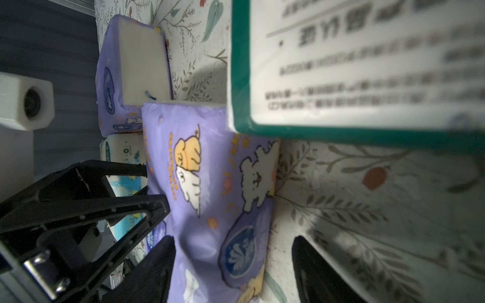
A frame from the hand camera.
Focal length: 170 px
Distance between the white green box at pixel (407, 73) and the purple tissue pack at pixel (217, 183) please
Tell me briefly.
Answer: ~68 millimeters
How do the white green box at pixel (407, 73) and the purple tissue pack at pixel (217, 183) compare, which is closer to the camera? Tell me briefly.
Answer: The white green box sits closer.
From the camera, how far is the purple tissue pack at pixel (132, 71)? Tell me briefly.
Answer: Roughly 177 millimeters from the viewpoint.
